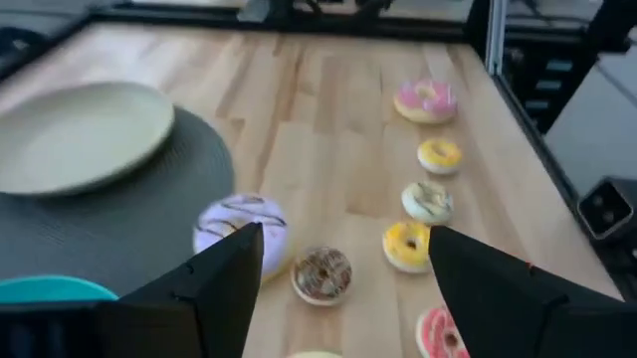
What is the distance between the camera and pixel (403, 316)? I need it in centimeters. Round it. The camera is 25 centimeters from pixel (403, 316).
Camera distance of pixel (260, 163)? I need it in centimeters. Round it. Depth: 36 centimeters.
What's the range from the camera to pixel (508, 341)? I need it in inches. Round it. Roughly 3 inches from the viewpoint.
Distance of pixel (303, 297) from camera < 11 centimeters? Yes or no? no
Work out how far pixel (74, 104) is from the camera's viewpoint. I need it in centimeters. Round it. I'd estimate 41 centimeters.
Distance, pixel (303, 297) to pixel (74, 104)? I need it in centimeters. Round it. About 39 centimeters apart.
